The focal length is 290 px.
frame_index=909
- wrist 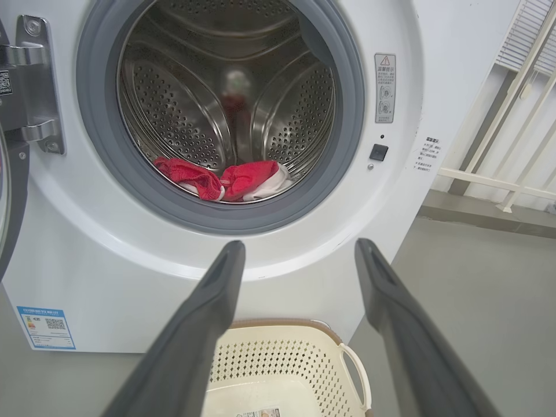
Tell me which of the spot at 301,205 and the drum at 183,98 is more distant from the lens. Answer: drum at 183,98
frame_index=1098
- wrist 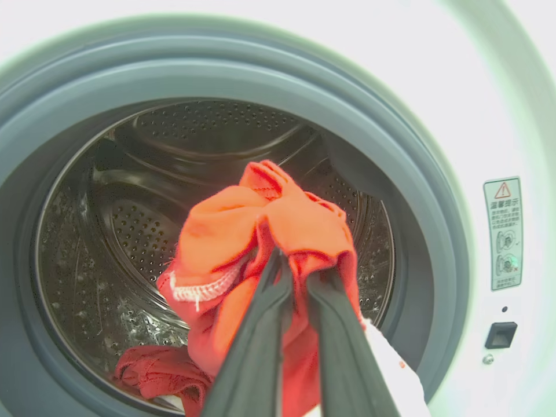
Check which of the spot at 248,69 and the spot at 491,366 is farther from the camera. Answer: spot at 491,366
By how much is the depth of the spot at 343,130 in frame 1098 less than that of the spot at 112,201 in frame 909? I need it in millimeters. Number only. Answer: 250
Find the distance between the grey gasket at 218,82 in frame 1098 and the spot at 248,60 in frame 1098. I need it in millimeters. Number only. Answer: 16
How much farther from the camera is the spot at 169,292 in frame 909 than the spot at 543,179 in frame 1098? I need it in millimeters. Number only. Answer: 303
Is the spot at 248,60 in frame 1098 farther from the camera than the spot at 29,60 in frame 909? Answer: No.
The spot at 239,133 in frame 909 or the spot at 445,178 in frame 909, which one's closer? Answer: spot at 239,133 in frame 909
